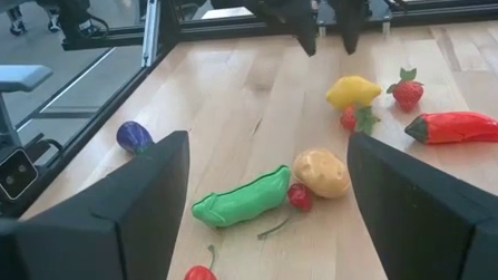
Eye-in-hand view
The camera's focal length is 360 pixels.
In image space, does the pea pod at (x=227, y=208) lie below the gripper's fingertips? yes
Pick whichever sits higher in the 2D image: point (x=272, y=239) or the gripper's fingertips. the gripper's fingertips
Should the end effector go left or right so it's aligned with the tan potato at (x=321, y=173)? right
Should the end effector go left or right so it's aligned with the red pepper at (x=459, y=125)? right
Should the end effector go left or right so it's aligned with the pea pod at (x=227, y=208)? left
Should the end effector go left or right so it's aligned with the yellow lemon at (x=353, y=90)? right
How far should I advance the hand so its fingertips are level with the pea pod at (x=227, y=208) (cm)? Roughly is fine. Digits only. 16
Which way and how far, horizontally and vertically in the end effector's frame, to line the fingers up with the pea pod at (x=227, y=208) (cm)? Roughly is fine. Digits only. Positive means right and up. (-2, -15)
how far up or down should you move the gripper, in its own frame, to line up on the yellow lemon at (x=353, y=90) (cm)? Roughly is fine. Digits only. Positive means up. -9
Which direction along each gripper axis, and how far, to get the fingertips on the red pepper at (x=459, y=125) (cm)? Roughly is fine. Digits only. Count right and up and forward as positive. (21, -10, 22)
